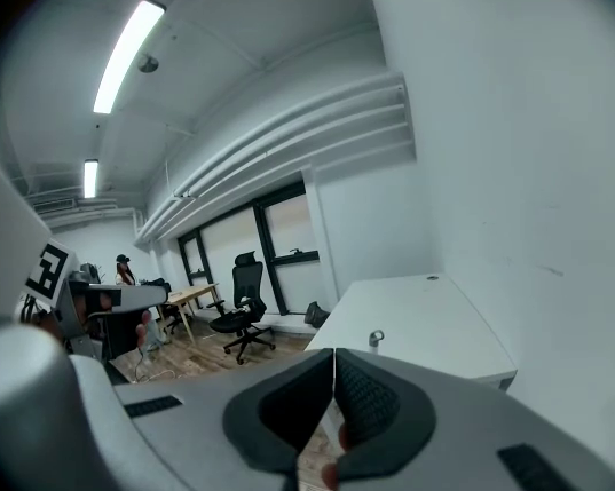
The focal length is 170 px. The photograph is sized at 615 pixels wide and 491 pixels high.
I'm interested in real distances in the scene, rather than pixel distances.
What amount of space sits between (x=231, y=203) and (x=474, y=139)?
2.60 meters

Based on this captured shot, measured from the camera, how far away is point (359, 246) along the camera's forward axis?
5.260 ft

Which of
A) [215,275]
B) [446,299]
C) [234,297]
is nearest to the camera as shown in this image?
[446,299]

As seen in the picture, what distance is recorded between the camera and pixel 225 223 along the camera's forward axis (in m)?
2.91

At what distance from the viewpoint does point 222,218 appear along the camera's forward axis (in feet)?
9.56

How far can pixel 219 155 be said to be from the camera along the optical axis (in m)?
1.53

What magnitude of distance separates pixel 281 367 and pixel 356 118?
1.74 metres

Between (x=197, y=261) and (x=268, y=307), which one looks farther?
(x=197, y=261)

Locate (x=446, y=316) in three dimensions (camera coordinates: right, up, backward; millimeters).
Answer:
(497, -252, -476)

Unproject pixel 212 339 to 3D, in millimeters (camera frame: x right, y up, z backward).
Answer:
(-1539, -1433, -2379)

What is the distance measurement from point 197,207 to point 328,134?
241.7cm

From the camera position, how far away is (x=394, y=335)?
48.3 centimetres

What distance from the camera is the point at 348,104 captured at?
1.11 m

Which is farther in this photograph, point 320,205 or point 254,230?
point 254,230

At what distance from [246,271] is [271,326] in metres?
0.84

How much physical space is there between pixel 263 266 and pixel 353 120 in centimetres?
211.0

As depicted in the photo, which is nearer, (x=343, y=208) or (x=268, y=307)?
(x=343, y=208)

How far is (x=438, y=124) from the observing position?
562 millimetres

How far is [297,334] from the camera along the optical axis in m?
2.08

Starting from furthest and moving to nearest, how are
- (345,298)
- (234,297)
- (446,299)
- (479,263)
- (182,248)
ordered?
(182,248), (234,297), (345,298), (446,299), (479,263)

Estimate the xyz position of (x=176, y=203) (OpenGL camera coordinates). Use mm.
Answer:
(-1927, 645, -2288)

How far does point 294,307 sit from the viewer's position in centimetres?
245.2

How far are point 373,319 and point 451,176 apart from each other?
2.270ft
